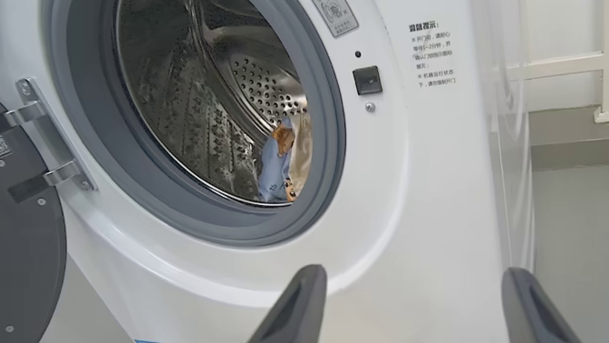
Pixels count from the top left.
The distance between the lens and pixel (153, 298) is 63.1 centimetres.
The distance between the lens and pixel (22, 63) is 53.2 centimetres.
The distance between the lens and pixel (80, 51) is 51.0 centimetres.
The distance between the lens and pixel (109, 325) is 102.0 centimetres.
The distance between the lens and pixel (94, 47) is 52.6 centimetres.
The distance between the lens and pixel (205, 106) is 77.7 centimetres.
